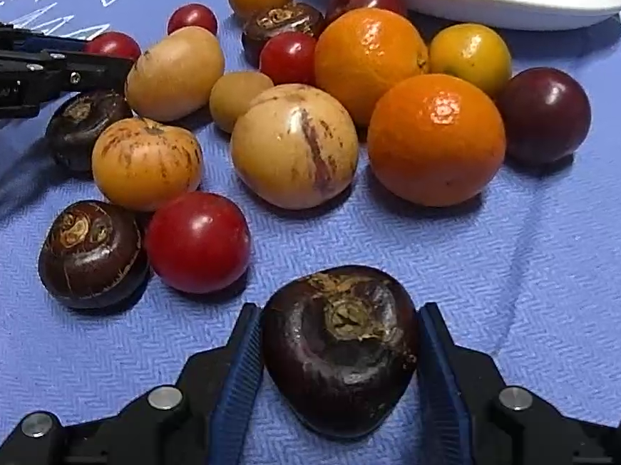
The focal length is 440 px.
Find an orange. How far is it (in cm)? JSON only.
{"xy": [438, 142], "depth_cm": 12.7}
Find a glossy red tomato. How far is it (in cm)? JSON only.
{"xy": [188, 16], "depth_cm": 20.4}
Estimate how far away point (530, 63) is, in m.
0.210
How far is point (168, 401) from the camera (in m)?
0.074
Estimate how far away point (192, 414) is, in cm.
7.4
